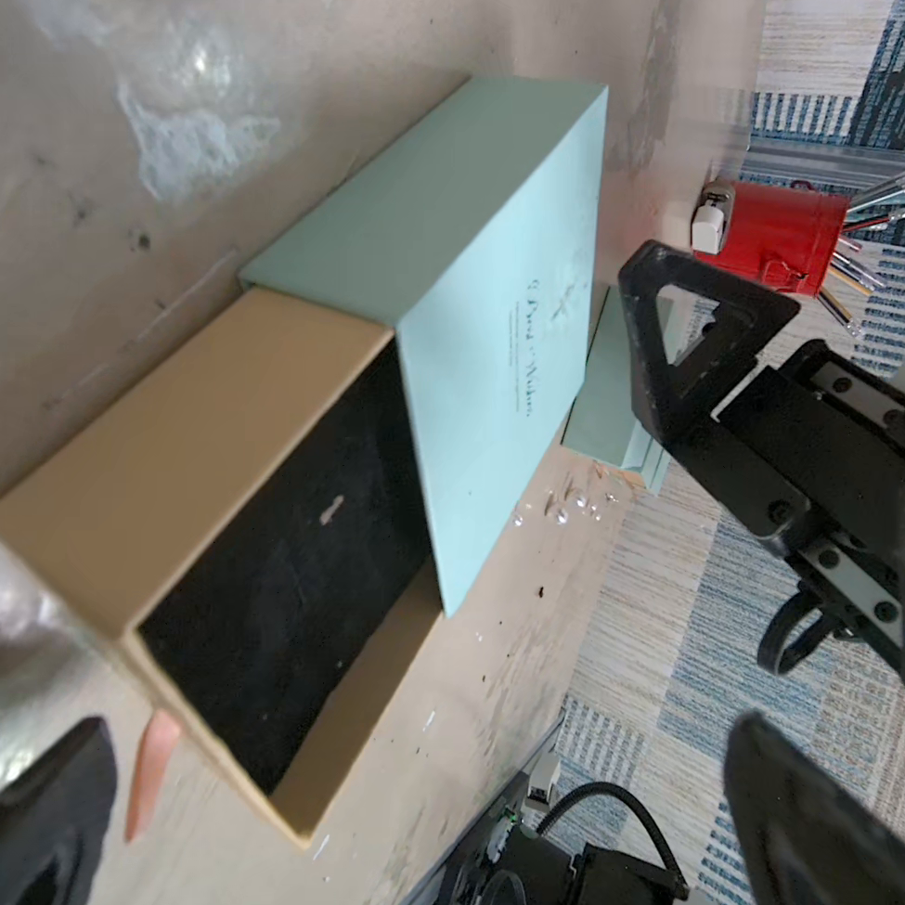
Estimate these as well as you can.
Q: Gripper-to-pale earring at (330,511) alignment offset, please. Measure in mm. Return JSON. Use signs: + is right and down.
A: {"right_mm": -16, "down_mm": -21}
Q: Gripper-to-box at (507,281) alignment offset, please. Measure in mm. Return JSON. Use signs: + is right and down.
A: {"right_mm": 17, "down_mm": -49}
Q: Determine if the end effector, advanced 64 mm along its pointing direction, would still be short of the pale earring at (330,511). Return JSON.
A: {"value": false}
